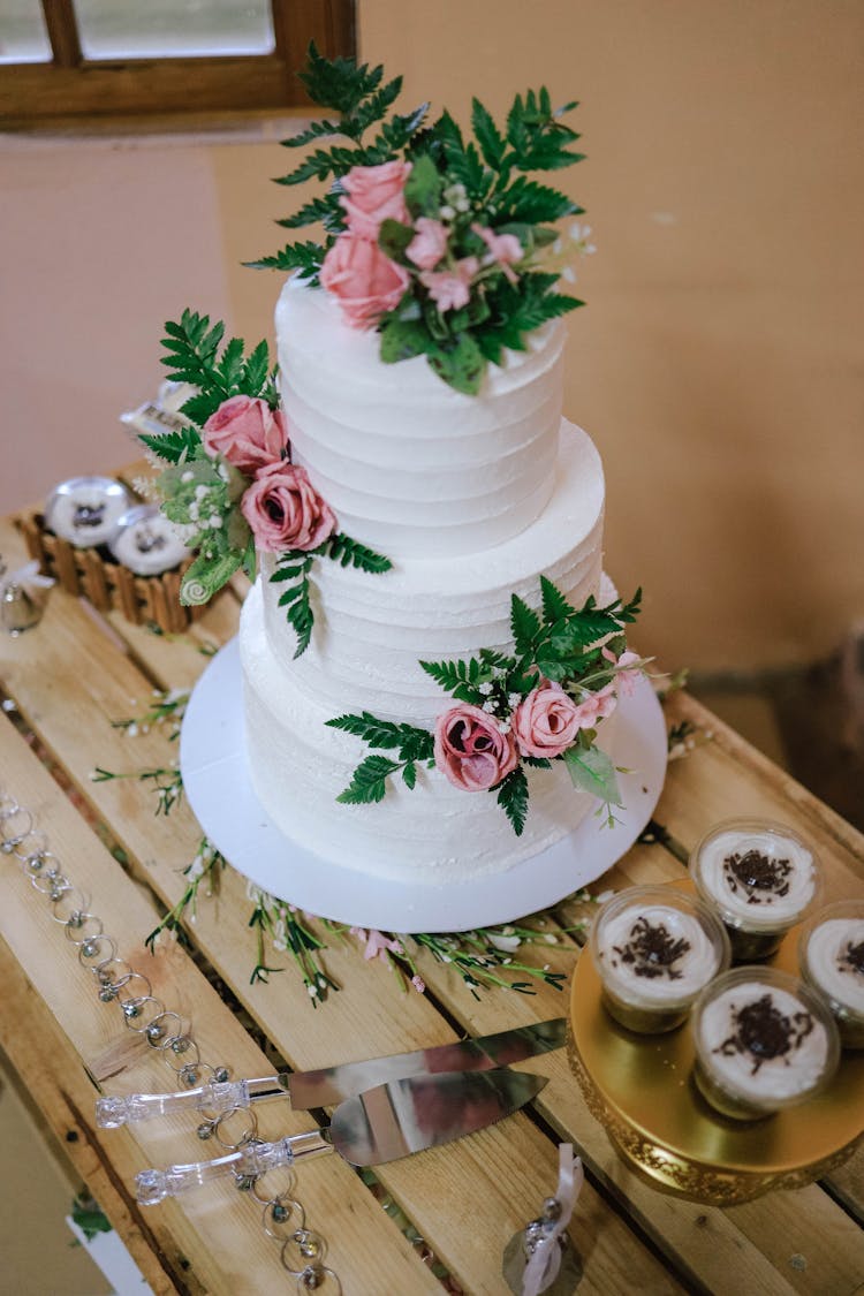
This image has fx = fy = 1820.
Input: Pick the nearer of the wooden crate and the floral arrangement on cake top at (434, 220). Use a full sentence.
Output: Of the wooden crate and the floral arrangement on cake top at (434, 220), the lower depth value goes to the floral arrangement on cake top.
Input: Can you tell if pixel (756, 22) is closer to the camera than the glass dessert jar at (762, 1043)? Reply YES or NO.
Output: NO
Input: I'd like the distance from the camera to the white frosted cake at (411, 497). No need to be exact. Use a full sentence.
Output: The z-distance from the camera to the white frosted cake at (411, 497) is 113 cm.
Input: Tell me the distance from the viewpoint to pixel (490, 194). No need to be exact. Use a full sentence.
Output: Pixel (490, 194) lies at roughly 108 cm from the camera.
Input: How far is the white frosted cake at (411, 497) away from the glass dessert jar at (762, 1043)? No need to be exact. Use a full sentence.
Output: A string stretched from the white frosted cake at (411, 497) to the glass dessert jar at (762, 1043) would measure 39 cm.
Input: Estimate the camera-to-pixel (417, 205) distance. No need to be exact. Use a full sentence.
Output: From where the picture was taken, pixel (417, 205) is about 105 cm away.
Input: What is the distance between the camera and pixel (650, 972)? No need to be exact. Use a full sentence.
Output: Seen from the camera, pixel (650, 972) lies at a depth of 114 cm.
